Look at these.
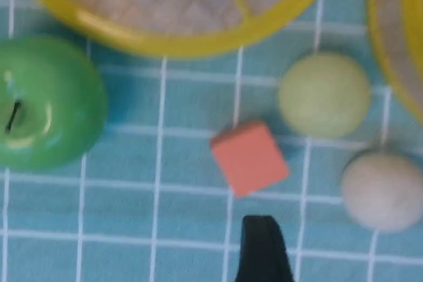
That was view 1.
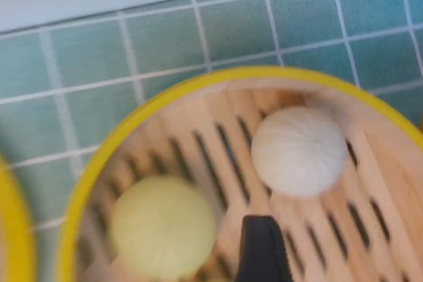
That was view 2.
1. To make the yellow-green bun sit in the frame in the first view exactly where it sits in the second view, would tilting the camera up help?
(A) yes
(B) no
A
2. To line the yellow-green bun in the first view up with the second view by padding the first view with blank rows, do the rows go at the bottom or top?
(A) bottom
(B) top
B
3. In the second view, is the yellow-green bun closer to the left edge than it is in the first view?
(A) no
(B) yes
B
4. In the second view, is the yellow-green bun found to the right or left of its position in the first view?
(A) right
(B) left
B
